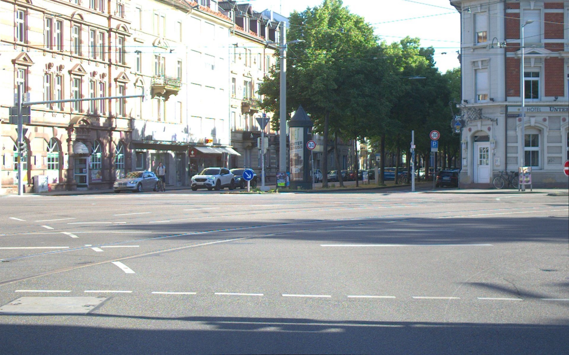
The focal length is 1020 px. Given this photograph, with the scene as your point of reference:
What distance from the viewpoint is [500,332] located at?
8.93 m

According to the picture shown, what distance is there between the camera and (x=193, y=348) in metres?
7.92

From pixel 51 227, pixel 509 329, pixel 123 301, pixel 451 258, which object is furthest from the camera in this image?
pixel 51 227

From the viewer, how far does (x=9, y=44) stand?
59104 mm

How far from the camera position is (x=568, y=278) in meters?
12.7

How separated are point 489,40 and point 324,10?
12.1m

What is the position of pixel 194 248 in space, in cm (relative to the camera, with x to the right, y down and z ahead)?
(-141, 119, 1631)

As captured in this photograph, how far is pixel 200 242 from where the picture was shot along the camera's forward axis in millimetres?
17322

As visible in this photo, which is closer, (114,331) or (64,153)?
(114,331)

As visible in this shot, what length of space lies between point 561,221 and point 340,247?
838cm

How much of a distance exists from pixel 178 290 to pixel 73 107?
57.7 meters

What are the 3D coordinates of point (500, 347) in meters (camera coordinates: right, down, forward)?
(1.77, 1.40, 8.25)

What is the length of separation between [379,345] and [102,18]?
65356 millimetres

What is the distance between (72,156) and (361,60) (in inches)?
802

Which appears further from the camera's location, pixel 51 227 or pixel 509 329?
pixel 51 227

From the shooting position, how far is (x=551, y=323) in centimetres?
946

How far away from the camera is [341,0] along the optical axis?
7058 cm

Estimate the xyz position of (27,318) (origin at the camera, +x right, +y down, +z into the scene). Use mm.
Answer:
(-2292, 1289, 9108)

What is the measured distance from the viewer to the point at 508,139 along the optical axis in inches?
2267

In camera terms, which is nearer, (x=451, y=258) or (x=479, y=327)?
(x=479, y=327)

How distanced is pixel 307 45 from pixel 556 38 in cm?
1840

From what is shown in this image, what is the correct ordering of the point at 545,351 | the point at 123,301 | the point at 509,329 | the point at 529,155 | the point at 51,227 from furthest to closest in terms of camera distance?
the point at 529,155
the point at 51,227
the point at 123,301
the point at 509,329
the point at 545,351

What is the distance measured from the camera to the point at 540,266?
46.6 feet
